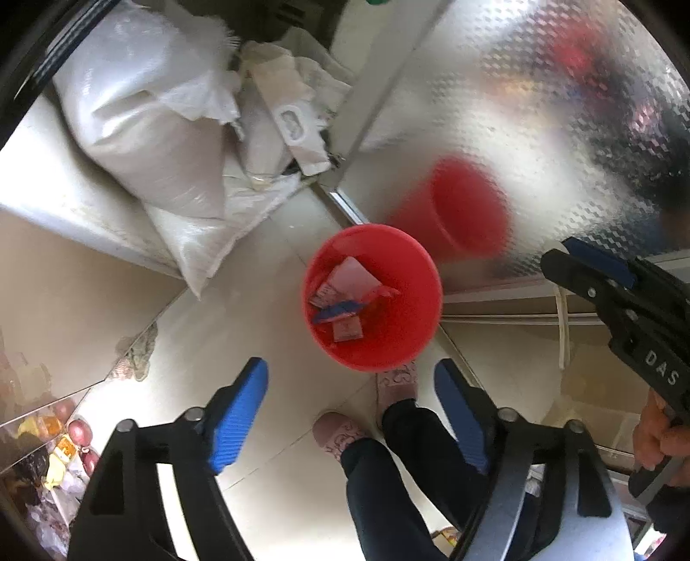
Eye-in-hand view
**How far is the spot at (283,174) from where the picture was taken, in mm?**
452 mm

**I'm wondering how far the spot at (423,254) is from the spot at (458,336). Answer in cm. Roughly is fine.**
27 cm

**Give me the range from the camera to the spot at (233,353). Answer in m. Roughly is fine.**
0.55 m

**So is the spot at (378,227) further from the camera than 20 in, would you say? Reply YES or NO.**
NO

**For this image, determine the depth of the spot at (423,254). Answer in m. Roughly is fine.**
0.40 m

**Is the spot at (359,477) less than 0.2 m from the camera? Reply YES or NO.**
NO

